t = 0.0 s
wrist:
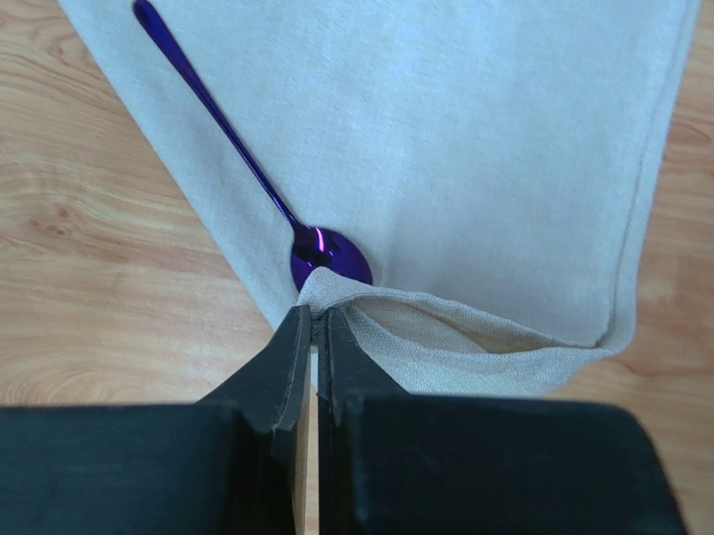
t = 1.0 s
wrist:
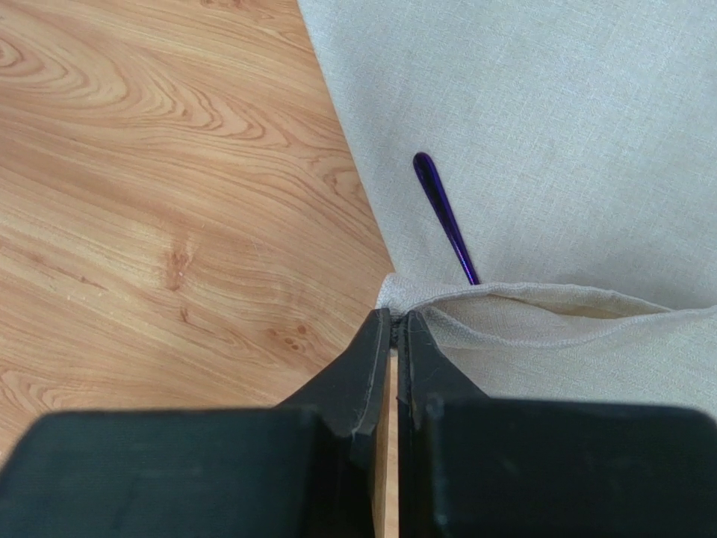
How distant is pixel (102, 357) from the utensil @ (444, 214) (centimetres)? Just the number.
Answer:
24.0
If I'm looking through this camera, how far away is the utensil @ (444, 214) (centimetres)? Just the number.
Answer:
27.8
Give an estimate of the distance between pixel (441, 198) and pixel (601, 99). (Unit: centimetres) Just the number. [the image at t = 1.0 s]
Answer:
10.6
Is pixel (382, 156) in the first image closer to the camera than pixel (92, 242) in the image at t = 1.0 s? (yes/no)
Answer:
Yes
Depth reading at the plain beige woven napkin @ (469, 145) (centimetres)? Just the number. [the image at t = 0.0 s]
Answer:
26.6
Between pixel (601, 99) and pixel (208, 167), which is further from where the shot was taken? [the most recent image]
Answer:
pixel (208, 167)
